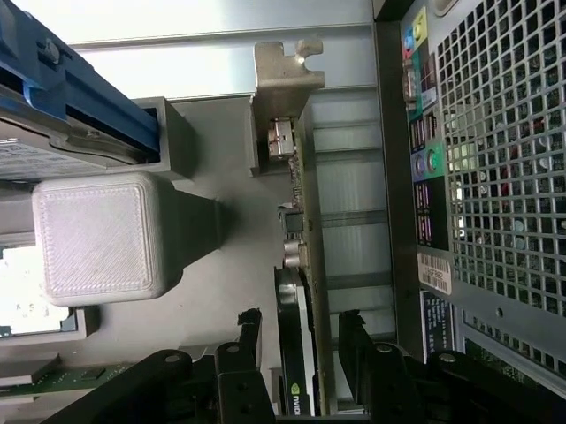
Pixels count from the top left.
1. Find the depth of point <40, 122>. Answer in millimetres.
96 mm.
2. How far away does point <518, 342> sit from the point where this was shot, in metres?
0.133 m.
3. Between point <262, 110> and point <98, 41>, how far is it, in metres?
0.163 m.
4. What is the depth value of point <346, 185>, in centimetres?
22.1 cm.
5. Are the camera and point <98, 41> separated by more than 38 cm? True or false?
False.
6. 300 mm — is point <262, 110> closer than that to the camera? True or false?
True.
